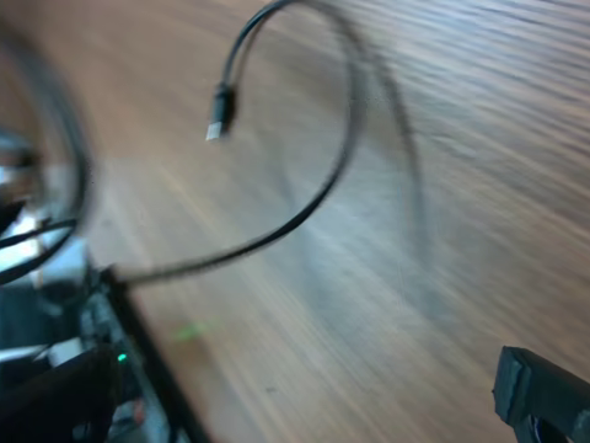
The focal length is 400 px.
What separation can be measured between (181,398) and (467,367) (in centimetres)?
33.2

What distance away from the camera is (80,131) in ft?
1.726

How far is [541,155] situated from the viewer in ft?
0.379

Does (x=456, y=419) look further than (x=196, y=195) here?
No

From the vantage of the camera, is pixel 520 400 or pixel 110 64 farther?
pixel 110 64

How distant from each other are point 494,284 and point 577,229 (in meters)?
0.033

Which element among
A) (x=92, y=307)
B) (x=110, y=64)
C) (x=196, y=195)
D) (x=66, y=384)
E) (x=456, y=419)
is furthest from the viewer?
(x=92, y=307)

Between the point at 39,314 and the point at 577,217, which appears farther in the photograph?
the point at 39,314

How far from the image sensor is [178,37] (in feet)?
0.905

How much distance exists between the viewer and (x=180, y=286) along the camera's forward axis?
35.7 centimetres

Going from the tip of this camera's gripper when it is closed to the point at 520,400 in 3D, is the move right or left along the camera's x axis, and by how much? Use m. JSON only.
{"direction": "right", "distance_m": 0.046}

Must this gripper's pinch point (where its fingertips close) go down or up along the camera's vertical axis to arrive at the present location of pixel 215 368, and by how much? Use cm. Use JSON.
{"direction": "down", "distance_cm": 8.6}

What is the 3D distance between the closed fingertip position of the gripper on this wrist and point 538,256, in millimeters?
80

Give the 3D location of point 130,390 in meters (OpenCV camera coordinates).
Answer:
(-0.168, 0.174, 0.417)

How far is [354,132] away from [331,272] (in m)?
0.070

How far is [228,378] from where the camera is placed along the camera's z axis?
1.033 feet

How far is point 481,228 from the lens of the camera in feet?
0.440

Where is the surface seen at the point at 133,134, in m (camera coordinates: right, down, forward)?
(-0.150, -0.081, 0.377)

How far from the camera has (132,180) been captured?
403mm

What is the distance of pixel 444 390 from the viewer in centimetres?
15.8

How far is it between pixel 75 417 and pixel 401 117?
0.444ft

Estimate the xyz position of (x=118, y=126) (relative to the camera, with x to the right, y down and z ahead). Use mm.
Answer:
(-174, -95, 403)

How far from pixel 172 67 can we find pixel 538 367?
28.9cm

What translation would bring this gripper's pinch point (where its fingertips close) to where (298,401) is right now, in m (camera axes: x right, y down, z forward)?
(-0.002, 0.075, 0.148)

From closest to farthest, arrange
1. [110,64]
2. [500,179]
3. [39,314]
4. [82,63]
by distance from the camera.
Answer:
[500,179], [110,64], [82,63], [39,314]

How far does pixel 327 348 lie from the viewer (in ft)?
0.693

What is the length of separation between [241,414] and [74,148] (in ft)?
1.465
